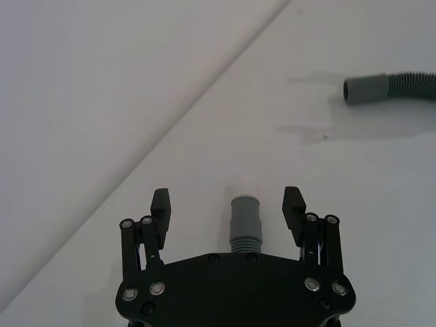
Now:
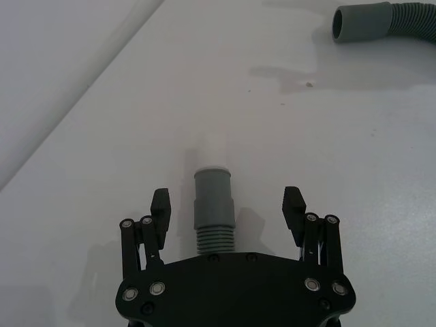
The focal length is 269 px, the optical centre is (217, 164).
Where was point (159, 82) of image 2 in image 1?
[207, 139]
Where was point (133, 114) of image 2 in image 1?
[188, 161]
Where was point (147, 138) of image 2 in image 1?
[197, 178]
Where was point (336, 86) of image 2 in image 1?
[348, 137]
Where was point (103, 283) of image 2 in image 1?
hidden
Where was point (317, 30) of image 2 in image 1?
[332, 97]
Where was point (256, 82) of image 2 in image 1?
[282, 136]
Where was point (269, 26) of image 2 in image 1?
[292, 96]
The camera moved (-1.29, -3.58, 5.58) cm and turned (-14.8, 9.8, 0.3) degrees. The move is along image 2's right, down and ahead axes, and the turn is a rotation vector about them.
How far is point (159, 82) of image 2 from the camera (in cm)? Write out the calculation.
Match in image 1: (207, 139)
Lens distortion: small
Without the rotation = (207, 139) rotated by (14.8, -9.8, -0.3) degrees = (157, 64)
Shift in y = 64 - 82 = -18 px
Pixels from centre = 64 - 164 = -100 px
Depth = (focal length * move down - pixels from centre * move ahead) / shift = (269 * (-3.58) - (-100) * 5.58) / (-18) = (-963.02 - (-558)) / (-18) = -405.02 / (-18) = 22.5 cm
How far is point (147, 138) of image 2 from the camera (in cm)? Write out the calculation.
Match in image 1: (197, 178)
Lens distortion: small
Without the rotation = (197, 178) rotated by (14.8, -9.8, -0.3) degrees = (148, 107)
Shift in y = 107 - 138 = -31 px
Pixels from centre = 107 - 164 = -57 px
Depth = (focal length * move down - pixels from centre * move ahead) / shift = (269 * (-3.58) - (-57) * 5.58) / (-31) = (-963.02 - (-318.06)) / (-31) = -644.96 / (-31) = 20.8 cm
